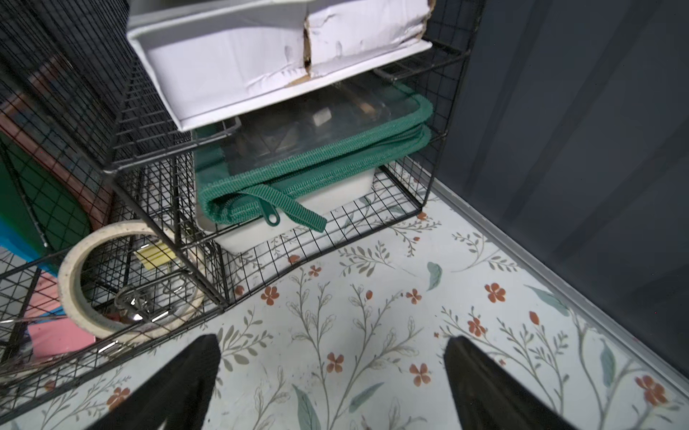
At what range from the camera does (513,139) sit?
0.790 ft

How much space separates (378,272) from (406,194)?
0.106m

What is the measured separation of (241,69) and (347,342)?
0.194 meters

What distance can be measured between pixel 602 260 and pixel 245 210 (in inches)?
12.15

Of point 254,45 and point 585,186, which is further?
point 585,186

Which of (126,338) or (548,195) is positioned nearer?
(126,338)

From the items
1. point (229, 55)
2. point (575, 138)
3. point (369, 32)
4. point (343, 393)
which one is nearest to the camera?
point (229, 55)

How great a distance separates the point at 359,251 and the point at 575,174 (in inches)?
7.81

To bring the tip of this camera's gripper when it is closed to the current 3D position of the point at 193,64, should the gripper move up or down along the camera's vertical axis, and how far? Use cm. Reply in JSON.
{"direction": "up", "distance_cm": 11.6}

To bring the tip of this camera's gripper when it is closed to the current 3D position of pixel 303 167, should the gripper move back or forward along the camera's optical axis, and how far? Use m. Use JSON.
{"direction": "forward", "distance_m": 0.063}

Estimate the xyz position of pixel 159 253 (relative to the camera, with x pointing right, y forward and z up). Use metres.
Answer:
(-0.168, 0.233, -0.039)

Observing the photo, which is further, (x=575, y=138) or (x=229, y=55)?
(x=575, y=138)

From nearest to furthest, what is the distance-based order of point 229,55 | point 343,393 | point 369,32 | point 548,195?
point 229,55 → point 369,32 → point 343,393 → point 548,195

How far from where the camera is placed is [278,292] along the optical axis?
0.750 feet

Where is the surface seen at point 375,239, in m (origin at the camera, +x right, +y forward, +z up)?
(0.044, 0.259, -0.029)

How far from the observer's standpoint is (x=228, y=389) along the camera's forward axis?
0.183 m

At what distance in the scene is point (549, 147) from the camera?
0.216 metres

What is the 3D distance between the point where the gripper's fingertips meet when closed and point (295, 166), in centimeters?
10.2

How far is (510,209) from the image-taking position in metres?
0.274

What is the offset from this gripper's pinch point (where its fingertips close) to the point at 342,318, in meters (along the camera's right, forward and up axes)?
(0.006, 0.115, -0.037)

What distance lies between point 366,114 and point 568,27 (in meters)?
0.153

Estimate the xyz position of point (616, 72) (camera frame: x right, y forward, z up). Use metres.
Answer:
(0.191, 0.163, 0.086)

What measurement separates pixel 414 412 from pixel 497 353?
0.077m

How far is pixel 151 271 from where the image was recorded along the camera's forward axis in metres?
0.245

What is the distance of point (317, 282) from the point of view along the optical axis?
232mm

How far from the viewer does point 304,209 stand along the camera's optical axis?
0.528 ft

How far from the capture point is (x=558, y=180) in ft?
0.723
